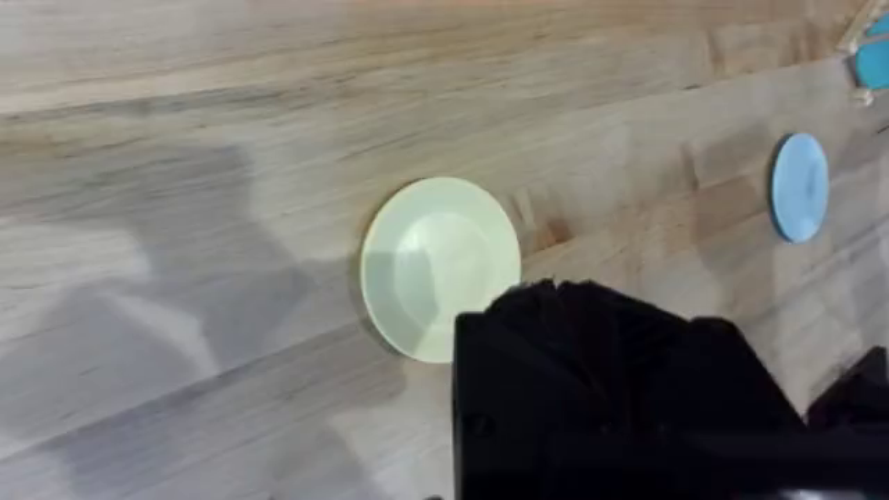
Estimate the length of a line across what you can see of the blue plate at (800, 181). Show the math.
Physical size ≈ 11.4 cm
Edges: (800, 134), (800, 242)
Apparent size = 242 - 134 = 108 px
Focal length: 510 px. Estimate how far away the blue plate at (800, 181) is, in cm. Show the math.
Distance = focal length × physical size / apparent size = 510 × 11.4 / 108 = 53.8 cm
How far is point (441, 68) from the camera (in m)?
0.315
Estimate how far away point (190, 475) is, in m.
0.248
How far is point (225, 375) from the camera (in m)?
0.255
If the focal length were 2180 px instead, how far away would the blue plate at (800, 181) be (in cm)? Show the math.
Distance = focal length × physical size / apparent size = 2180 × 11.4 / 108 = 230.1 cm
